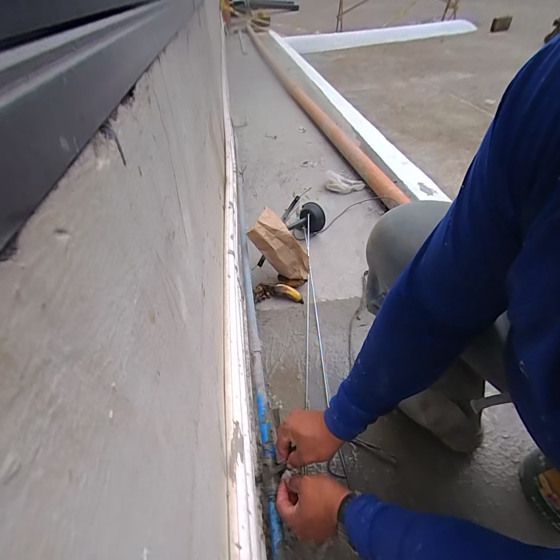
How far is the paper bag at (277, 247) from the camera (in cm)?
98.1
